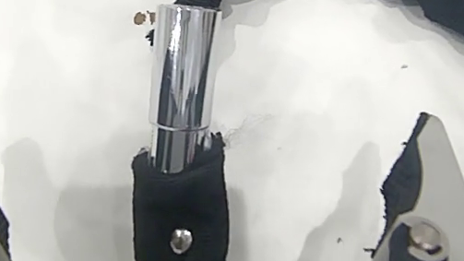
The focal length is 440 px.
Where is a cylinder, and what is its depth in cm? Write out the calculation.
Location: (182, 85)
Opposite edges: (174, 172), (188, 6)
Size in the image = √((188 - 174)² + (172 - 6)²) = 167 px
Real size ≈ 4.7 cm
Distance = focal length × real size / size in the image = 440 × 4.7 / 167 = 12.4 cm
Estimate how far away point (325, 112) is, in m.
0.15
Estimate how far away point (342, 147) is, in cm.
15.1
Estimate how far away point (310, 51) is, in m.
0.16
